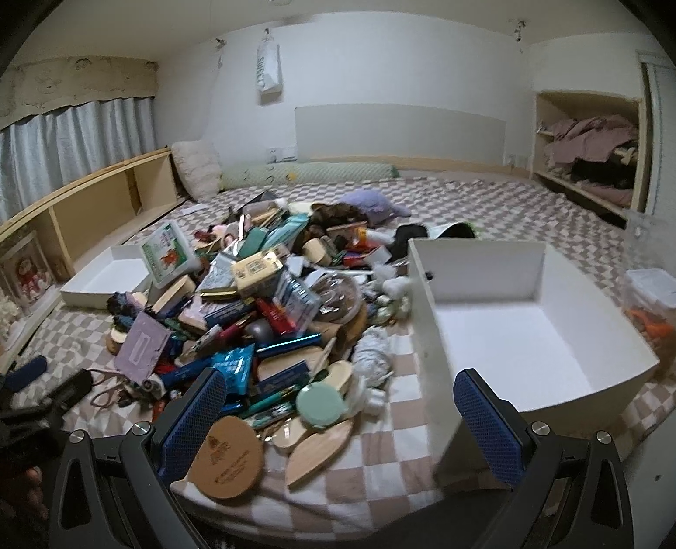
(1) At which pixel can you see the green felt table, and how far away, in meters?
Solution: No green felt table visible.
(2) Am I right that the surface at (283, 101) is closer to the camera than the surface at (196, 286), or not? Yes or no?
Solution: No.
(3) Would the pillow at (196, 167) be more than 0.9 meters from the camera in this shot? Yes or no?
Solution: Yes.
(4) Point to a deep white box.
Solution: (526, 337)
